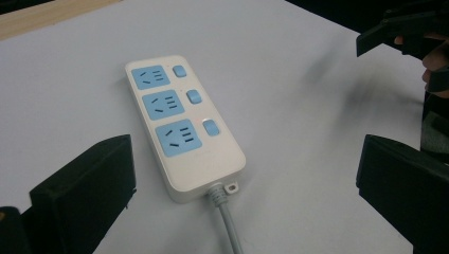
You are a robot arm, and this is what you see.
> will need to grip the power strip near column 200, row 156, how wide is it
Measure in metres. Leave out the unit.
0.071
